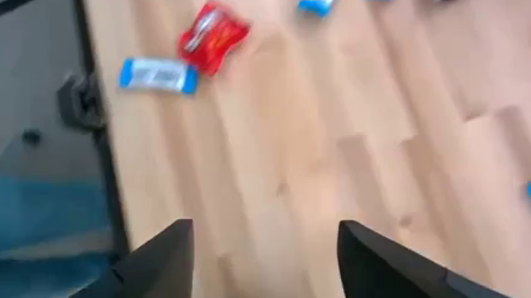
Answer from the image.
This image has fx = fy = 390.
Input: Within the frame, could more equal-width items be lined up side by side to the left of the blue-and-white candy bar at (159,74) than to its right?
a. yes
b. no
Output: b
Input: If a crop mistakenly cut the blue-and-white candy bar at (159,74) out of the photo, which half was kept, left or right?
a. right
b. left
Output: a
